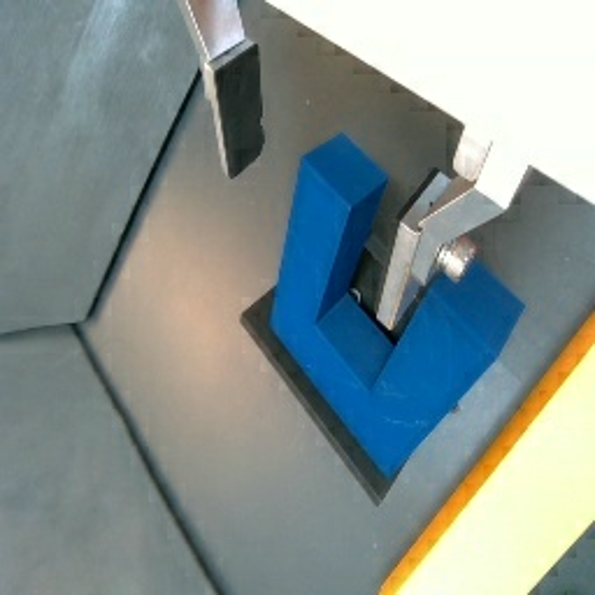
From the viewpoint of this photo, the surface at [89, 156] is 302 millimetres away.
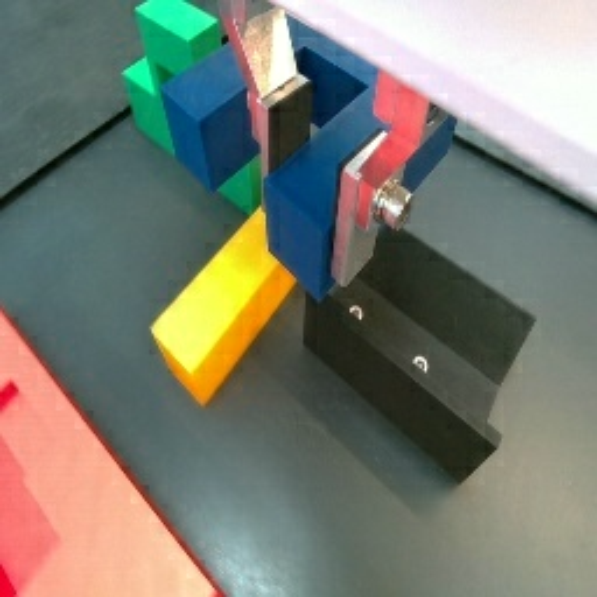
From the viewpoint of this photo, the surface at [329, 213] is 139 millimetres away.
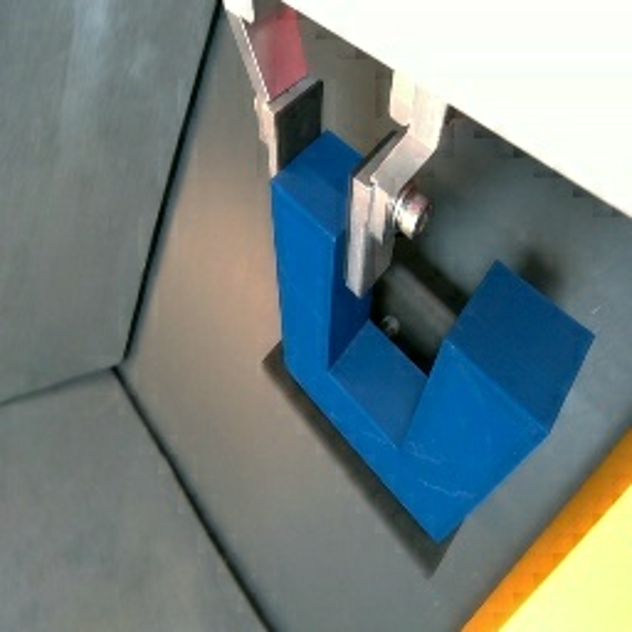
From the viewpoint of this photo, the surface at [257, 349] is 273 millimetres away.
